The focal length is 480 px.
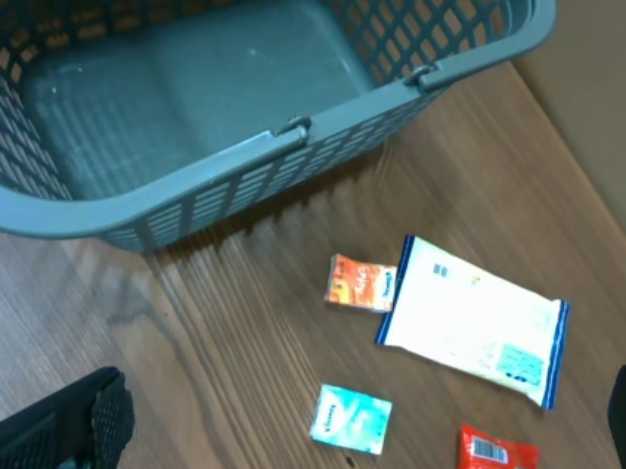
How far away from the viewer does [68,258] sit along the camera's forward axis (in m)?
0.503

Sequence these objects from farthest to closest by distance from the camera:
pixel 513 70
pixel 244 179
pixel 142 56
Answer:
pixel 513 70
pixel 142 56
pixel 244 179

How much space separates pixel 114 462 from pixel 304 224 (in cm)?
47.4

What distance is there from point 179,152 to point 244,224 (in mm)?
103

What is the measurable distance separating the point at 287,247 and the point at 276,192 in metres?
0.065

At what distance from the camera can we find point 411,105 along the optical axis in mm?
338

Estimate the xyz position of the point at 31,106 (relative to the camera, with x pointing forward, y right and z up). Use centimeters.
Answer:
(49.8, -27.2, 12.5)

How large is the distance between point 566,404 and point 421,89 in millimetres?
483

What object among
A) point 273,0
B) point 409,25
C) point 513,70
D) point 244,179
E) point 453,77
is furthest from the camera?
point 513,70

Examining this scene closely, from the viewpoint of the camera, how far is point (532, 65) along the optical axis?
68.5cm

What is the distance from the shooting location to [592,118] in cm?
64.2

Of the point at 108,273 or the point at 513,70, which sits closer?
the point at 108,273

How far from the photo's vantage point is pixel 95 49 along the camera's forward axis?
1.726 feet

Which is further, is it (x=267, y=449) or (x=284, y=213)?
(x=284, y=213)

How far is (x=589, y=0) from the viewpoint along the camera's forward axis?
568 mm

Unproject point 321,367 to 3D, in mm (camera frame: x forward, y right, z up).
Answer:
(525, 10, -145)

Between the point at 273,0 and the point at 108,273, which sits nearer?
the point at 108,273

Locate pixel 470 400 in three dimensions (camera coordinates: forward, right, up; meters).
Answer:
(0.550, 0.186, -0.196)

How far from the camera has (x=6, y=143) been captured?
1.088ft

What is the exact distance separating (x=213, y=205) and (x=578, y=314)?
0.506 metres

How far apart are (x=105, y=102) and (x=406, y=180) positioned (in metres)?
0.354

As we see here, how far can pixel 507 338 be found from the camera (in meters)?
0.549

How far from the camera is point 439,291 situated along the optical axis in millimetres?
555
